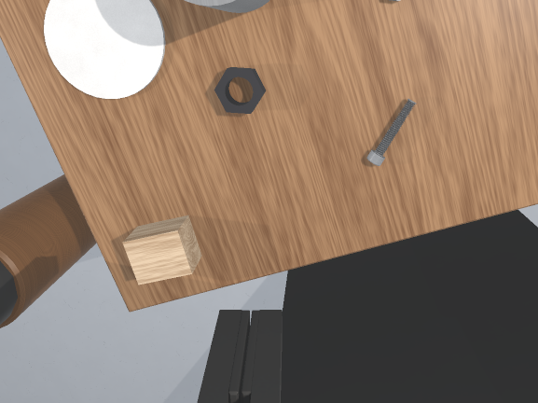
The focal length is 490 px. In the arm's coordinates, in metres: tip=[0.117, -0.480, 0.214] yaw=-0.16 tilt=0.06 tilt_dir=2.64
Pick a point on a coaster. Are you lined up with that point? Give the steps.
Coaster: pixel (104, 35)
Where the gripper would land: (296, 136)
Offset right in the image ≈ -0.145 m
Offset up in the image ≈ 0.074 m
Image right, in the arm's axes = (cos(yaw), sin(yaw)) = (cos(-0.16), sin(-0.16)) = (0.987, -0.159)
Image up, in the arm's axes = (-sin(yaw), cos(yaw)) = (0.159, 0.987)
Move = offset right * image right + offset up * image up = -0.145 * (0.987, -0.159) + 0.074 * (0.159, 0.987) = (-0.131, 0.096) m
Goal = tip + move = (0.117, -0.480) + (-0.131, 0.096) = (-0.014, -0.384) m
Distance to move = sqrt((-0.131)^2 + 0.096^2) = 0.162 m
Lined up (within 0.02 m)? 0.162 >= 0.02, so no
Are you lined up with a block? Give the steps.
Block: pixel (162, 250)
Where the gripper would land: (296, 136)
Offset right in the image ≈ -0.103 m
Offset up in the image ≈ -0.086 m
Image right, in the arm's axes = (cos(yaw), sin(yaw)) = (cos(-0.16), sin(-0.16)) = (0.987, -0.159)
Image up, in the arm's axes = (-sin(yaw), cos(yaw)) = (0.159, 0.987)
Move = offset right * image right + offset up * image up = -0.103 * (0.987, -0.159) + (-0.086) * (0.159, 0.987) = (-0.115, -0.069) m
Goal = tip + move = (0.117, -0.480) + (-0.115, -0.069) = (0.002, -0.549) m
Distance to move = sqrt((-0.115)^2 + (-0.069)^2) = 0.134 m
Lined up (within 0.02 m)? 0.134 >= 0.02, so no
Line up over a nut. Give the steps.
Nut: pixel (227, 96)
Where the gripper would land: (296, 136)
Offset right in the image ≈ -0.052 m
Offset up in the image ≈ 0.032 m
Image right, in the arm's axes = (cos(yaw), sin(yaw)) = (cos(-0.16), sin(-0.16)) = (0.987, -0.159)
Image up, in the arm's axes = (-sin(yaw), cos(yaw)) = (0.159, 0.987)
Move = offset right * image right + offset up * image up = -0.052 * (0.987, -0.159) + 0.032 * (0.159, 0.987) = (-0.046, 0.040) m
Goal = tip + move = (0.117, -0.480) + (-0.046, 0.040) = (0.071, -0.440) m
Distance to move = sqrt((-0.046)^2 + 0.040^2) = 0.061 m
Lined up before the move (within 0.02 m)? 0.061 >= 0.02, so no
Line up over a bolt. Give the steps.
Bolt: pixel (390, 135)
Where the gripper would land: (296, 136)
Offset right in the image ≈ 0.072 m
Offset up in the image ≈ 0.005 m
Image right, in the arm's axes = (cos(yaw), sin(yaw)) = (cos(-0.16), sin(-0.16)) = (0.987, -0.159)
Image up, in the arm's axes = (-sin(yaw), cos(yaw)) = (0.159, 0.987)
Move = offset right * image right + offset up * image up = 0.072 * (0.987, -0.159) + 0.005 * (0.159, 0.987) = (0.072, -0.007) m
Goal = tip + move = (0.117, -0.480) + (0.072, -0.007) = (0.189, -0.487) m
Distance to move = sqrt(0.072^2 + (-0.007)^2) = 0.072 m
Lined up before the move (within 0.02 m)? 0.072 >= 0.02, so no
